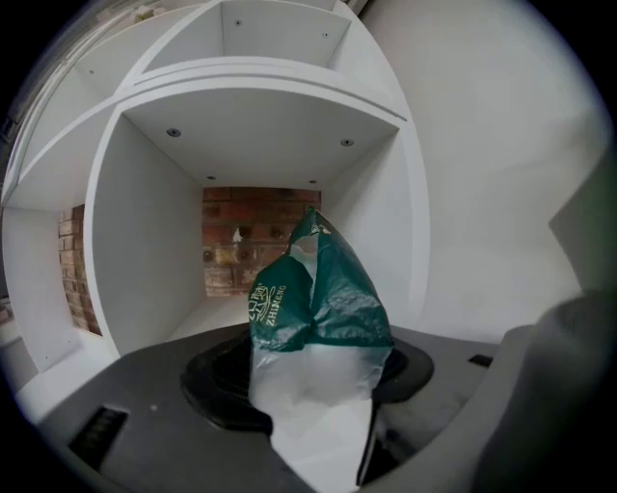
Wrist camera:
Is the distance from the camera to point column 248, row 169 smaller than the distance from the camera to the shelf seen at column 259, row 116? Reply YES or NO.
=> NO
